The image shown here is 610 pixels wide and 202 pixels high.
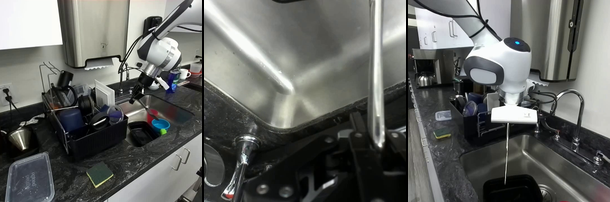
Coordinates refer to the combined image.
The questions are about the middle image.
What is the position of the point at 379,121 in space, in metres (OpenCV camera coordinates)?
(0.051, 0.014, 0.136)

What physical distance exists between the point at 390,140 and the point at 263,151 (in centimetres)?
35.7

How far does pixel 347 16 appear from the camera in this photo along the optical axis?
37.1 cm

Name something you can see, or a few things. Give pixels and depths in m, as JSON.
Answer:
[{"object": "sink", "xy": [256, 56], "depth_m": 0.433}]

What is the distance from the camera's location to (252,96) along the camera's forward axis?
1.356 ft

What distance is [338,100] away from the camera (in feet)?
1.301

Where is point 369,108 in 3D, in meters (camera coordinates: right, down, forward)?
(0.046, 0.005, 0.143)

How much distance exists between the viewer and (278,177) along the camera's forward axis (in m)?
0.091

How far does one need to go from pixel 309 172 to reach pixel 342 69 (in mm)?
352

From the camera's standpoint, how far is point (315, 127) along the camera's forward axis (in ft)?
1.292

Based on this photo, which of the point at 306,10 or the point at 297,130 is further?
the point at 297,130

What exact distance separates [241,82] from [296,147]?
15.9cm

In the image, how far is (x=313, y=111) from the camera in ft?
1.382

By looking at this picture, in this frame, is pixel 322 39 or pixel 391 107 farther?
pixel 322 39

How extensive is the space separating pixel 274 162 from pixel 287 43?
0.760 ft

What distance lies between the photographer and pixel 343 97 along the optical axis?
392 mm

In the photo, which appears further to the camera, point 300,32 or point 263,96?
point 263,96

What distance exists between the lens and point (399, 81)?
32.3 centimetres
